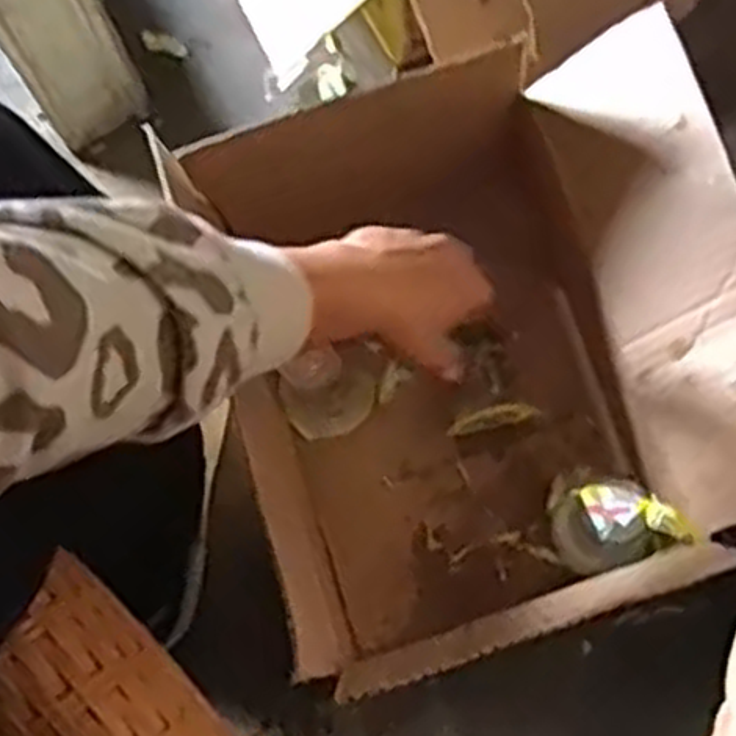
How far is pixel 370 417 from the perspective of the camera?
2.749 ft

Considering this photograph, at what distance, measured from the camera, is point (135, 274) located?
1.315 ft

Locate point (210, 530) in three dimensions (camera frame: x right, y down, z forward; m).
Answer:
(-0.112, 0.115, 0.809)

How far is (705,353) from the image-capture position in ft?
2.193

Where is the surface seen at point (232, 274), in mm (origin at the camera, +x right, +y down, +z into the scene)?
(-52, -36, 430)

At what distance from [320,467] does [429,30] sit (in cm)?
34.1

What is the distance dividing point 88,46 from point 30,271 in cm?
50.3

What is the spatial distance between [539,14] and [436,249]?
0.369m

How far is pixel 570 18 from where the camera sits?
2.805 feet

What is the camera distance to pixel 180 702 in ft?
1.703

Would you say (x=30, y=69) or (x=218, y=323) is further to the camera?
(x=30, y=69)

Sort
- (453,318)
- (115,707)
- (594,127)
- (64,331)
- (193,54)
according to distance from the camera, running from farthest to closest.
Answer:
1. (193,54)
2. (594,127)
3. (453,318)
4. (115,707)
5. (64,331)

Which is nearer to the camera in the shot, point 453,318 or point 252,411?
point 453,318

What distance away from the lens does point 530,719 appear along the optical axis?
0.786 m

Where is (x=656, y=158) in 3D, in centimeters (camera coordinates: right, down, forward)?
(18.7, -13.5, 69.5)

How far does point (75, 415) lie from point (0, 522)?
359mm

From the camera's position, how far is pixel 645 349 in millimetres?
697

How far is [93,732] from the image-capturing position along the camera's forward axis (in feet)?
1.614

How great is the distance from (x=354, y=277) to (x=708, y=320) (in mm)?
276

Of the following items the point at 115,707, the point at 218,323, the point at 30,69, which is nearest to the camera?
the point at 218,323

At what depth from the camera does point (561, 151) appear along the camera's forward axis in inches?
29.32

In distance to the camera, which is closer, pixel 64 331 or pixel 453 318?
pixel 64 331

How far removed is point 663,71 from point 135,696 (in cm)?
48.0
